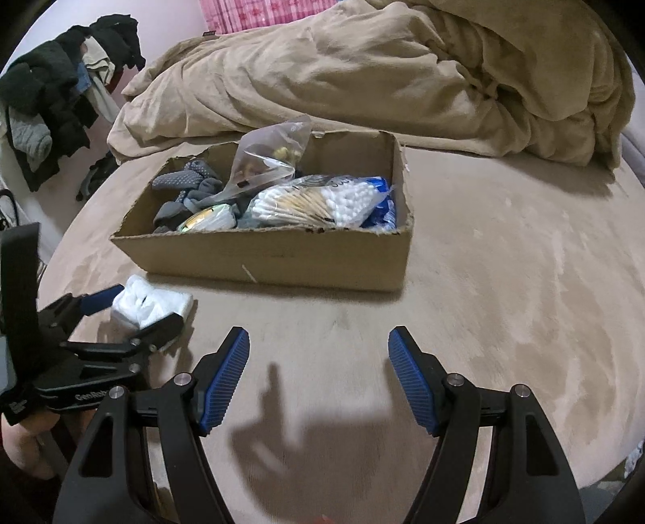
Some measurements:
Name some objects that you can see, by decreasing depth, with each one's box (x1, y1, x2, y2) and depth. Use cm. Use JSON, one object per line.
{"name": "gray sock", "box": [184, 159, 219, 181], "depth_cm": 22.8}
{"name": "gray sock", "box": [198, 177, 223, 194], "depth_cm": 22.8}
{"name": "gray sock", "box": [184, 190, 212, 202], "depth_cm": 22.1}
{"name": "gray sock", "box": [152, 170, 204, 190], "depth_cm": 21.8}
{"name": "gray sock", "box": [153, 202, 194, 231], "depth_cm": 20.7}
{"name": "clear plastic bag", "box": [177, 204, 236, 233], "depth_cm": 18.7}
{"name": "blue plastic packet", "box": [361, 177, 396, 231], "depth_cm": 18.3}
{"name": "clear plastic bag", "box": [209, 115, 312, 205], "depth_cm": 17.4}
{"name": "clear plastic bag", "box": [246, 175, 391, 228], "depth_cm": 15.5}
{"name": "cardboard box", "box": [111, 131, 414, 291], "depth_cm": 14.4}

